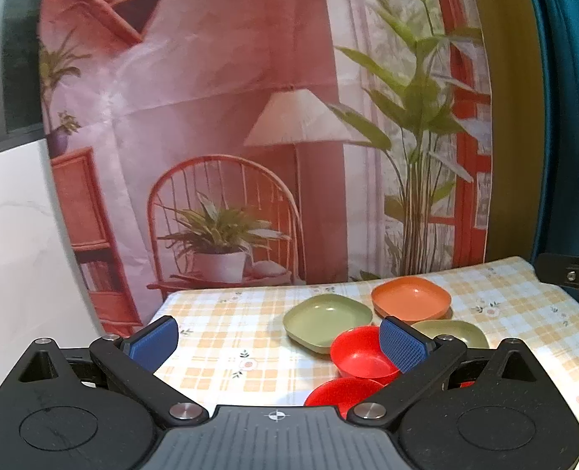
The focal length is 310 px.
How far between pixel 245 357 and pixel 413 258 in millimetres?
495

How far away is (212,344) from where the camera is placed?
53.6cm

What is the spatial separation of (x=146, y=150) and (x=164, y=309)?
1.291 ft

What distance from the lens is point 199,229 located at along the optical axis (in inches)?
30.56

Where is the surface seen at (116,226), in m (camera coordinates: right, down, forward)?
(-0.487, -0.027, 0.790)

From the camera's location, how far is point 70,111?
0.670 m

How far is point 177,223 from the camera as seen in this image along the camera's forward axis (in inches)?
30.54

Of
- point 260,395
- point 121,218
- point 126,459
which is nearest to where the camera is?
point 126,459

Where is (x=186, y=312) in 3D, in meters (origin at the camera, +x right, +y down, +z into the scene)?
(-0.225, 0.169, 0.646)

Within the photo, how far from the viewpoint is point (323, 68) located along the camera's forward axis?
61.7cm

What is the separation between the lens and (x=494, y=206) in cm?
69.8

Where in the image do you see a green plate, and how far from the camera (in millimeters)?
(326, 324), 559 millimeters

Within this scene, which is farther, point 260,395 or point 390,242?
point 390,242

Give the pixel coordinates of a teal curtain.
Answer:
[576, 109]

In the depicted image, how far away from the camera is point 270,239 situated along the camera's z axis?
77.5cm

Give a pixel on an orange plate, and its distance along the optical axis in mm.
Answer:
[411, 299], 593 mm

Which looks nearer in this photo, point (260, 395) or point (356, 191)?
point (260, 395)

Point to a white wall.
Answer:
(0, 247)

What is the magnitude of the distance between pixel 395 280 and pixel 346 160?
0.286 metres

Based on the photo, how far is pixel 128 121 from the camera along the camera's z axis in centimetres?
68.3

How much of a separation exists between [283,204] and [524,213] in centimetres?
72.3
